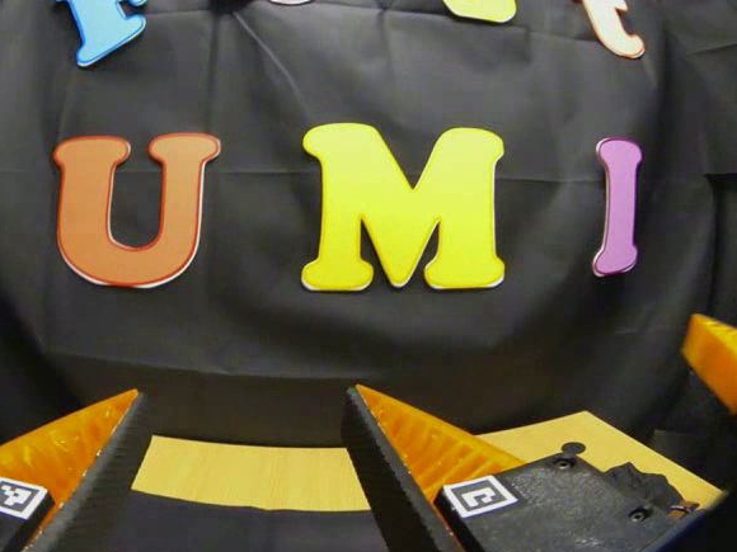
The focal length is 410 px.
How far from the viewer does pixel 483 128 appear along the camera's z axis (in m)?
0.656

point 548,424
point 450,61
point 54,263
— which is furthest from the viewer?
point 548,424

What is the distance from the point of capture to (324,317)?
0.642m

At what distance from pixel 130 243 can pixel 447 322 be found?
559mm

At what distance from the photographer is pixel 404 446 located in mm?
114

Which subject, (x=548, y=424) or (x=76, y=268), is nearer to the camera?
(x=76, y=268)

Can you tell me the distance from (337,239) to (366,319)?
0.153 metres

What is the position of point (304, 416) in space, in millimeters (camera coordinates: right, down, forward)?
(-98, 282, 669)

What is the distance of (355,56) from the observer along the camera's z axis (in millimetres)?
628

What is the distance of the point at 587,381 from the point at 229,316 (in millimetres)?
753

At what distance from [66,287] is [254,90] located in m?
0.532

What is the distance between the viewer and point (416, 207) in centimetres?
65.1

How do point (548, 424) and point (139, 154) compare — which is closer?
point (139, 154)

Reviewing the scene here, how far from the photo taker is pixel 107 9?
0.536 m

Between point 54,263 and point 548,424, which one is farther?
point 548,424

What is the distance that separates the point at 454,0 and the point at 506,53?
16.7 centimetres

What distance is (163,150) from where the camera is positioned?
591 millimetres

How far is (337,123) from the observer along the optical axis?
62.7 cm

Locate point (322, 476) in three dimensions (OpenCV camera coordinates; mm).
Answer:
(-53, 384, 608)

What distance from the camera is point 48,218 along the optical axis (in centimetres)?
57.0

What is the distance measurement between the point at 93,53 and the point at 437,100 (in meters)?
0.684

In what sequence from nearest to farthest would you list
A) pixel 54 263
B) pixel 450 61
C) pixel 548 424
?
1. pixel 54 263
2. pixel 450 61
3. pixel 548 424

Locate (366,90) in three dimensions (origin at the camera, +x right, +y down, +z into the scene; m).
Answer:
(0.012, -0.356, 0.632)
